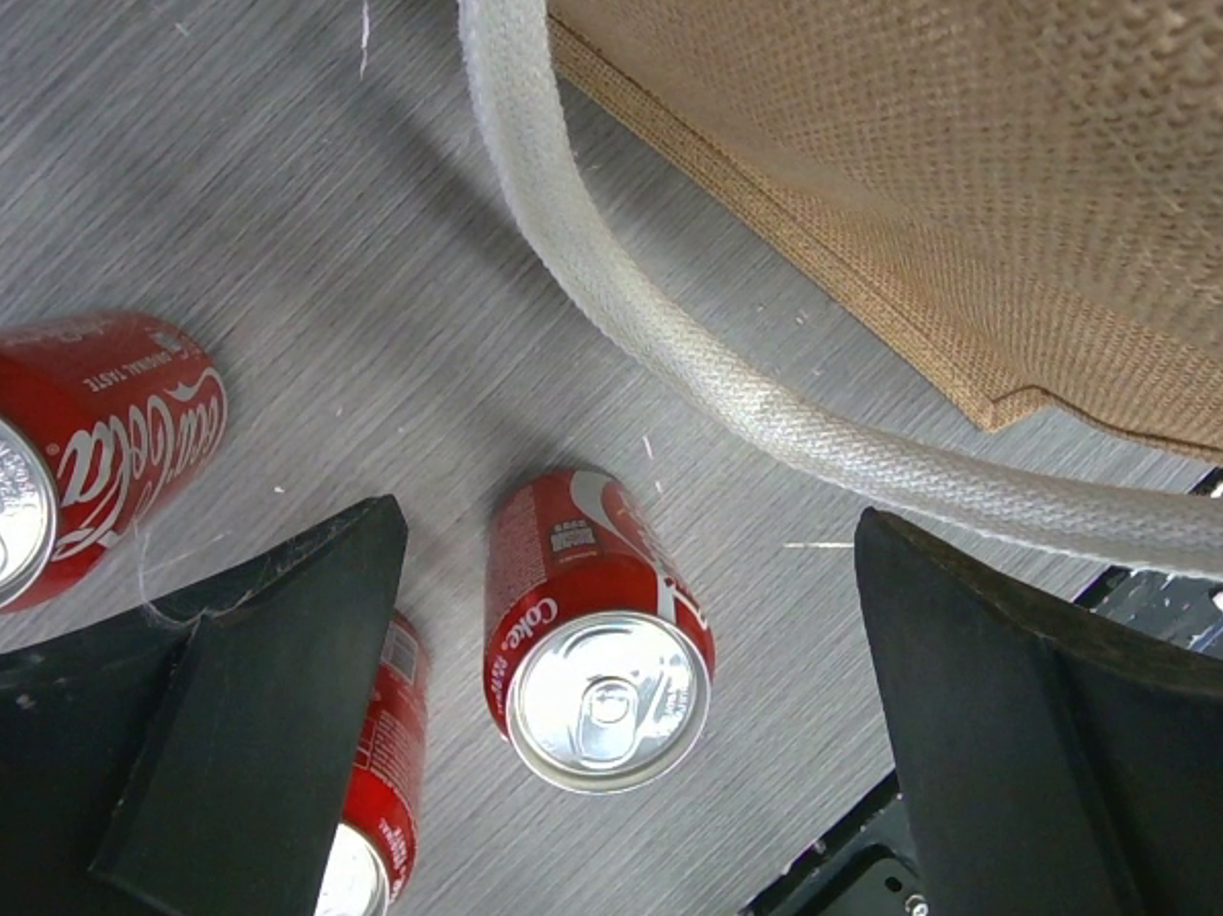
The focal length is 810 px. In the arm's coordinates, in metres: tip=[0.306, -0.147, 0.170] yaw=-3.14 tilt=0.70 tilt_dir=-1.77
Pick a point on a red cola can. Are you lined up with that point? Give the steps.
Red cola can: pixel (103, 404)
Where the gripper would land if lowered straight down: (559, 388)
Offset right in the picture ≈ -0.117 m
Offset up in the picture ≈ 0.012 m
Picture right, in the arm's axes = (cos(yaw), sin(yaw)) = (cos(-3.14), sin(-3.14)) = (-1.000, -0.002)
Picture up, in the arm's axes = (-sin(yaw), cos(yaw)) = (0.002, -1.000)
Move = offset right × picture right + offset up × picture up = -0.117 × (-1.000, -0.002) + 0.012 × (0.002, -1.000) = (0.117, -0.012) m
Goal = tip + move = (0.306, -0.147) + (0.117, -0.012) = (0.423, -0.159) m
Distance to move = √(0.117² + (-0.012)²) = 0.118 m
Lined up (within 0.02 m)? 0.118 ≥ 0.02, so no
